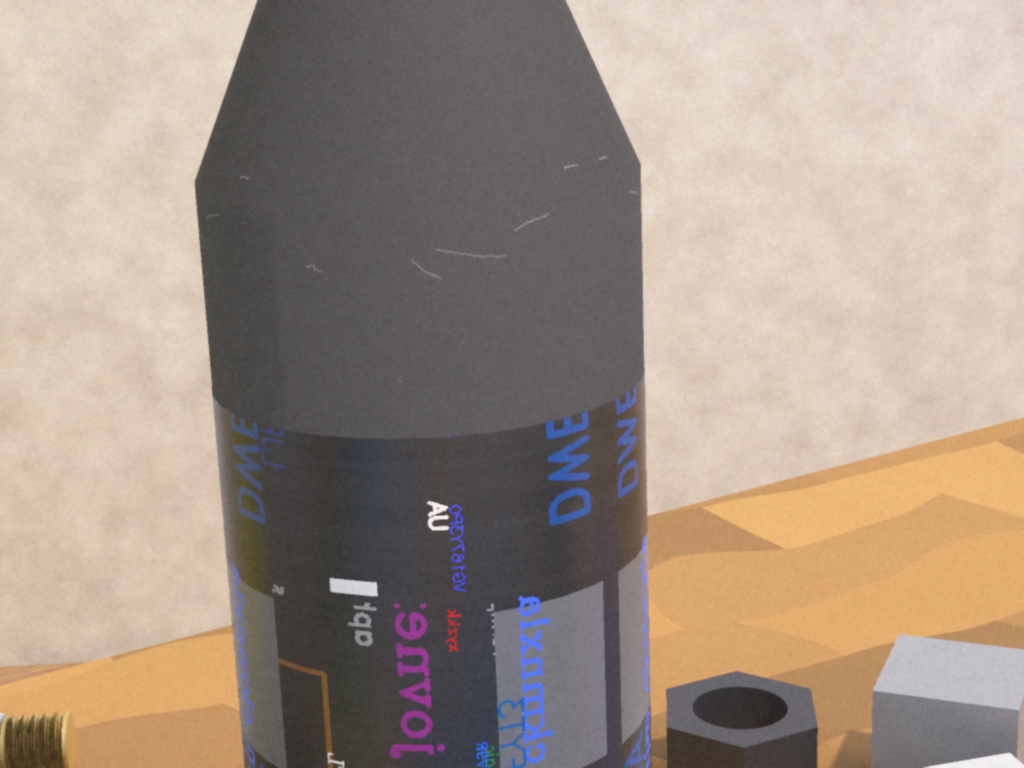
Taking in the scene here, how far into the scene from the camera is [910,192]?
8.444ft

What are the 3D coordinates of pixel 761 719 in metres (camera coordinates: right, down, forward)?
(0.067, 0.090, 0.491)

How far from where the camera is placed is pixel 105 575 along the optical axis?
2.66m

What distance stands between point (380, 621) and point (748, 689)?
21.6 centimetres

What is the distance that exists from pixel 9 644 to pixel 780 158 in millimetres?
1319

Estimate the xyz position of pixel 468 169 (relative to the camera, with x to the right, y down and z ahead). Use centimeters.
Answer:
(-0.7, -3.3, 27.9)

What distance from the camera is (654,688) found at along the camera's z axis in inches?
21.16

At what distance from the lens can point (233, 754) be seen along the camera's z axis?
1.665ft

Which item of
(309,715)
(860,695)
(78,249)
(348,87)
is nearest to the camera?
(348,87)

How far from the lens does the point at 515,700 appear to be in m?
0.30

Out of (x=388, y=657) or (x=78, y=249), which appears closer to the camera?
(x=388, y=657)

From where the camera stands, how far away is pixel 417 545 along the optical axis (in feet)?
0.96

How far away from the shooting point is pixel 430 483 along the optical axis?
289 mm

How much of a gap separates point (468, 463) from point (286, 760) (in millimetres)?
66

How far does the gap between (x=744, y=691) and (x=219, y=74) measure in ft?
6.88

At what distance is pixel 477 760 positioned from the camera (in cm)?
30.3

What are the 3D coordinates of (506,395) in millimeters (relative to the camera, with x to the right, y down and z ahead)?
(-1, 2, 288)

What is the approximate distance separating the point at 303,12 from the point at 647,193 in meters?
2.29

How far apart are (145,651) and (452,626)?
30.3cm

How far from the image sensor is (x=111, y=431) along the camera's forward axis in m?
2.60

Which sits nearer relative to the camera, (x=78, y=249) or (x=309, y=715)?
(x=309, y=715)

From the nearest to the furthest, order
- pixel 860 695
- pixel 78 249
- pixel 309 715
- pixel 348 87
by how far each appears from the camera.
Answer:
pixel 348 87
pixel 309 715
pixel 860 695
pixel 78 249

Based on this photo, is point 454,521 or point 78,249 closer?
point 454,521
